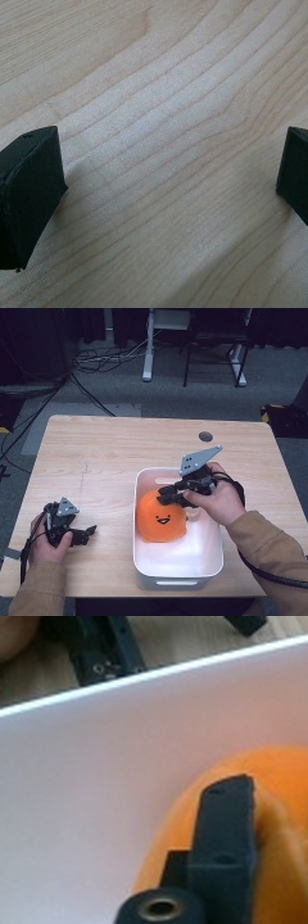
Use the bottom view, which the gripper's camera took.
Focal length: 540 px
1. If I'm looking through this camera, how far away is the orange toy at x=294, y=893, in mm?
In camera coordinates, the orange toy at x=294, y=893 has a depth of 92 mm.
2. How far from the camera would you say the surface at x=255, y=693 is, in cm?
The surface at x=255, y=693 is at a depth of 14.4 cm.
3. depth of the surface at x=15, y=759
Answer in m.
From the lens, the surface at x=15, y=759 is about 0.155 m away.
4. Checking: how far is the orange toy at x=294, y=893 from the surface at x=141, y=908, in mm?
The direct distance between the orange toy at x=294, y=893 and the surface at x=141, y=908 works out to 35 mm.
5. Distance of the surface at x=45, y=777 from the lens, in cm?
Along the camera's viewing axis, the surface at x=45, y=777 is 16.1 cm out.
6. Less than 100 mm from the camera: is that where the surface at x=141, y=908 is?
Yes.
